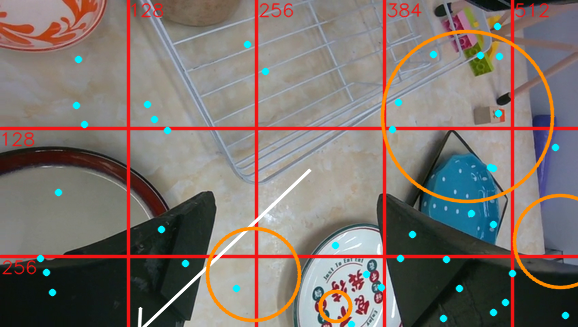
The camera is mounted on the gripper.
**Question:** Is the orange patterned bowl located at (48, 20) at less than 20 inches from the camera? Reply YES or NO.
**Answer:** YES

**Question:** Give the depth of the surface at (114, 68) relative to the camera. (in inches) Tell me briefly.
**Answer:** Roughly 11.8 inches from the viewpoint.

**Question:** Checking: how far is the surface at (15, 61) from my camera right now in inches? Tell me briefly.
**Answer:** 10.4 inches from the camera.

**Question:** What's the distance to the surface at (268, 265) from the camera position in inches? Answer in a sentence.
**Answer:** It's 14.3 inches away.

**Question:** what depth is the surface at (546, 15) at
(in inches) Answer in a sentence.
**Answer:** The surface at (546, 15) sits about 19.4 inches away.

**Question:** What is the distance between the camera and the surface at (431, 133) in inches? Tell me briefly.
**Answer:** Approximately 20.0 inches.

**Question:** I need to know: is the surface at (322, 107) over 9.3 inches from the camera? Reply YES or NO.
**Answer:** YES

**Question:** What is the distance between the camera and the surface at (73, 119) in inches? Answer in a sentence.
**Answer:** The surface at (73, 119) sits about 11.1 inches away.

